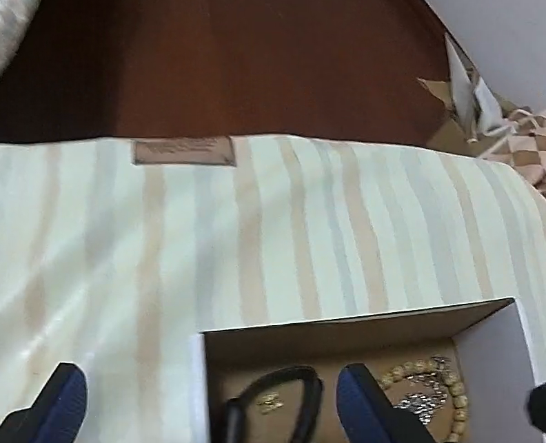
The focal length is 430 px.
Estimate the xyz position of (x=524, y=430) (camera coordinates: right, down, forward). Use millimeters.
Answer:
(145, 110, 184)

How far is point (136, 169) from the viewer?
11.18 inches

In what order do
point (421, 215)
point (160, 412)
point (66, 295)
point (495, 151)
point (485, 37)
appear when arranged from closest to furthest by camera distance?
1. point (160, 412)
2. point (66, 295)
3. point (421, 215)
4. point (495, 151)
5. point (485, 37)

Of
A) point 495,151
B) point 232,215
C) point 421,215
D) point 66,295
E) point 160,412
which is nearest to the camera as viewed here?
point 160,412

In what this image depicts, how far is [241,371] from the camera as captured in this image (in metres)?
0.224

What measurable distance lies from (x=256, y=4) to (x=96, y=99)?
62.1cm

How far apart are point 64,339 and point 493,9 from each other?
49.05 inches

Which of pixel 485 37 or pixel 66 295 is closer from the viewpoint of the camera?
pixel 66 295

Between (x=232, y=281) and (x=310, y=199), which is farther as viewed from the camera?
(x=310, y=199)

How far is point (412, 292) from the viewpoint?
0.277 meters

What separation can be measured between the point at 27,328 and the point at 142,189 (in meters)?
0.120

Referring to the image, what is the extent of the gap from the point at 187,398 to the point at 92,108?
861mm

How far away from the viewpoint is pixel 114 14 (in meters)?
1.110

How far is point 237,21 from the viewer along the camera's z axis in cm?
115.4

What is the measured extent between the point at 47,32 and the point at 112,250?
3.698ft

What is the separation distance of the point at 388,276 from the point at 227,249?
0.362ft

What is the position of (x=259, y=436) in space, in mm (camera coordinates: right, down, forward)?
(-5, 119, 213)

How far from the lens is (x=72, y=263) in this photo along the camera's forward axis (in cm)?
24.2

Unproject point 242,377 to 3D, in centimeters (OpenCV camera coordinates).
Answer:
(-1.6, 8.7, 22.4)

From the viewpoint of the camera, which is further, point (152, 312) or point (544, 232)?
point (544, 232)

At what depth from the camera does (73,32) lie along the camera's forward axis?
104.6 cm

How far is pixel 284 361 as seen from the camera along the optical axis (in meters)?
0.224

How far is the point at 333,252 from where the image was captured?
0.922 feet
